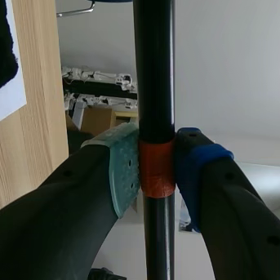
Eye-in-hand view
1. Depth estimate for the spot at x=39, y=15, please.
0.539 metres
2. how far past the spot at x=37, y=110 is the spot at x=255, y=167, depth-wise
2.225 metres
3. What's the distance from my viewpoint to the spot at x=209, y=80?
2.098 metres
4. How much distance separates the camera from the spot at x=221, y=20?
1.578 metres
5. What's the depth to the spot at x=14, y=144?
0.522 metres
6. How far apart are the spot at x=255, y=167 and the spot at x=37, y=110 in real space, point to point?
2.555 metres
